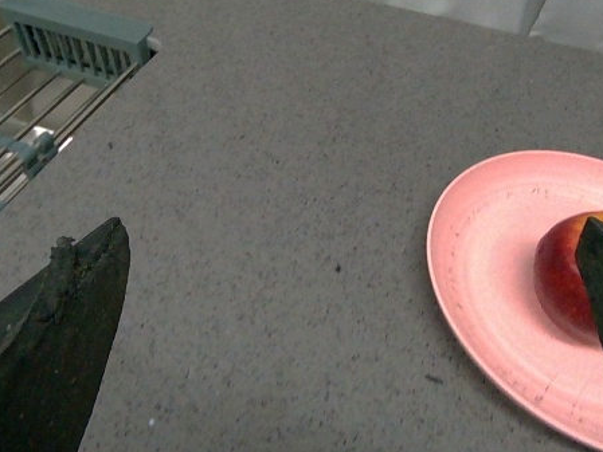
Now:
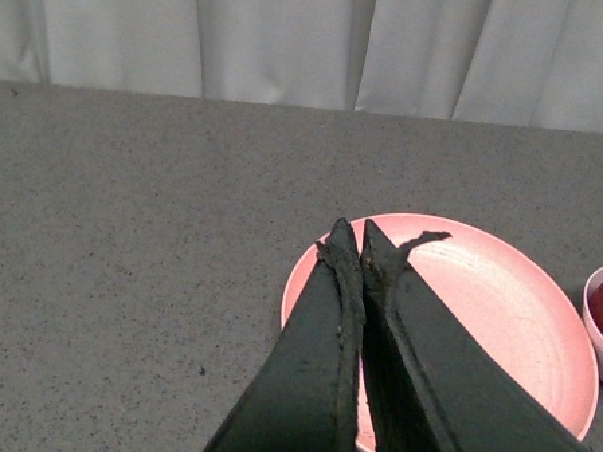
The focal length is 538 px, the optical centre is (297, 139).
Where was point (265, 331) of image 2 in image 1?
[405, 245]
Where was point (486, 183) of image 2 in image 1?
out of view
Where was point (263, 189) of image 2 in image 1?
[419, 103]
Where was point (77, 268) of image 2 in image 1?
[228, 147]
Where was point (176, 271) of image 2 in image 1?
[322, 168]
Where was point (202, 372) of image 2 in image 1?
[337, 269]
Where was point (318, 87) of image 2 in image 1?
[494, 4]
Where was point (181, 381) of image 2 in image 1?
[317, 272]
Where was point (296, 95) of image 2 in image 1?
[466, 10]
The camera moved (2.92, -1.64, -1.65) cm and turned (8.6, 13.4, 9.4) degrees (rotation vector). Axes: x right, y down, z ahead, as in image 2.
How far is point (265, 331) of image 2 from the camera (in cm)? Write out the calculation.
Match in image 1: (405, 245)
Lens distortion: small
With the camera's turn undone = (405, 245) rotated by (-8.6, -13.4, -9.4) degrees = (303, 319)
Disparity in x = 303 − 265 = 38 px
Pixels from centre = 303 − 297 = 6 px
Depth = (focal length × move right − pixels from centre × move ahead) / disparity = (538 × 2.92 − 6 × (-1.65)) / 38 = (1570.96 − (-9.9)) / 38 = 1580.86 / 38 = 41.6 cm
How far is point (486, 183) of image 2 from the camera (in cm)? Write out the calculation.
Match in image 1: out of view, so can't triangulate
Estimated depth ≈ 59.4 cm
